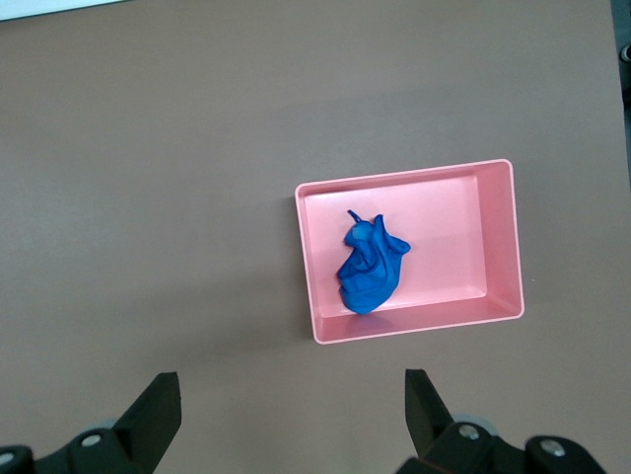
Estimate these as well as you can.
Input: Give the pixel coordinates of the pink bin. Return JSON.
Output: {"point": [308, 276]}
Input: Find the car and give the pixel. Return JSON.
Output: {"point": null}
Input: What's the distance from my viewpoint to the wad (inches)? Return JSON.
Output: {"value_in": 24.5}
